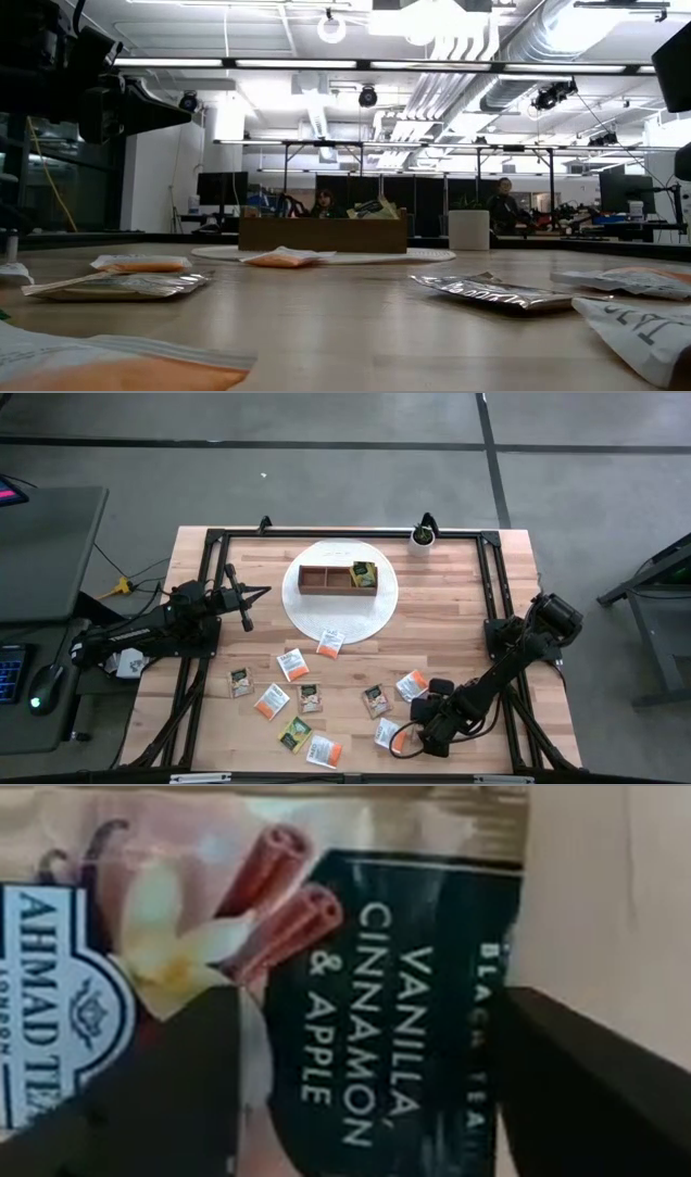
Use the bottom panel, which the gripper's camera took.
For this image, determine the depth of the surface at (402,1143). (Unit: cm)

10.4

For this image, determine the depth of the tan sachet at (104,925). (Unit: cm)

10.0

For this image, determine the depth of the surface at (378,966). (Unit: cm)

9.9

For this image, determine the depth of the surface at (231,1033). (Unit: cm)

9.6

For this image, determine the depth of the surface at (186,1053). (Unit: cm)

8.5

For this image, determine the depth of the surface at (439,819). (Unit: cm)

9.4

